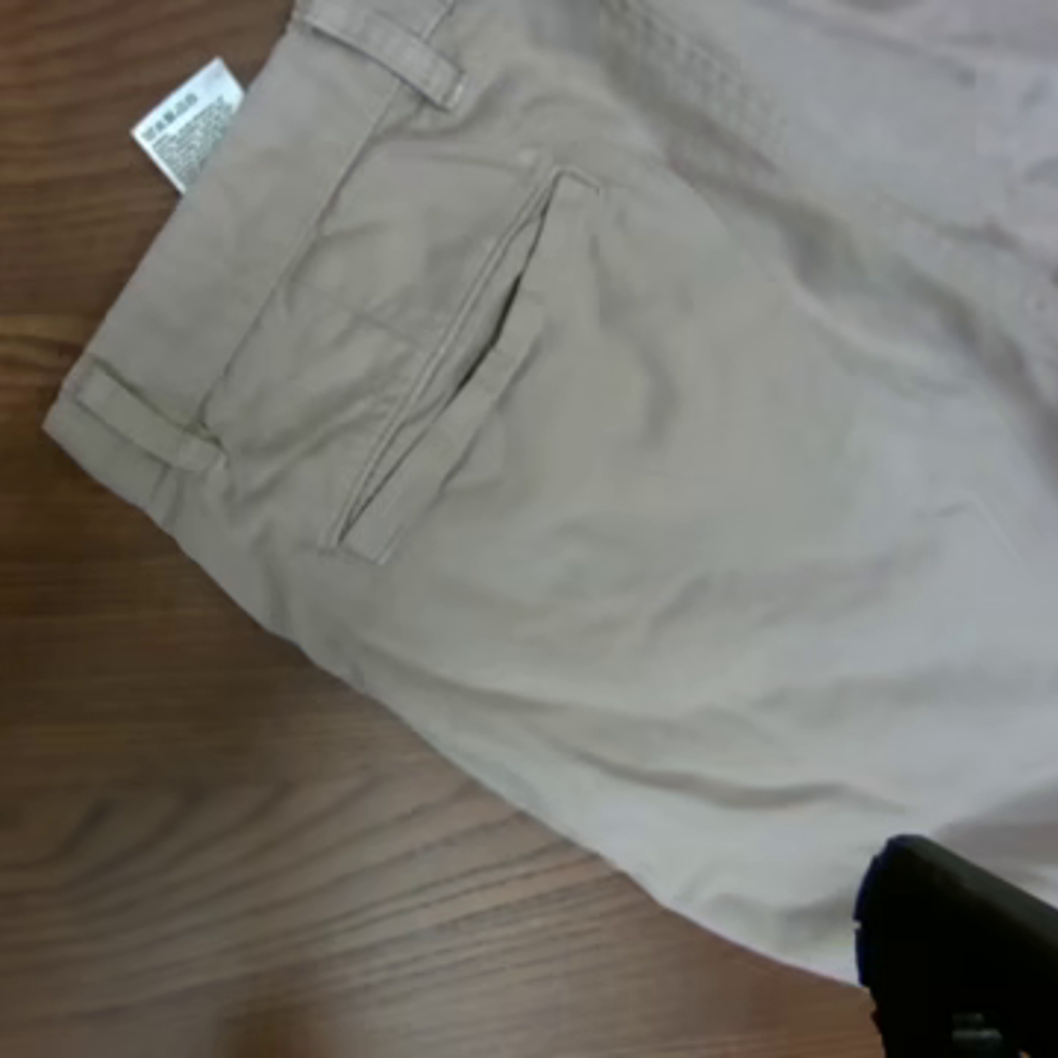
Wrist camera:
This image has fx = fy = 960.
[request] What is the depth value of the small white tag at pixel (180,133), in m? Roughly is fine.
[reply] 0.30 metres
[request] Can you estimate how long the small white tag at pixel (180,133) is, in m? Roughly is fine.
[reply] 0.04 metres
[request] How broad is the small white tag at pixel (180,133), in m? Roughly is fine.
[reply] 0.02 metres
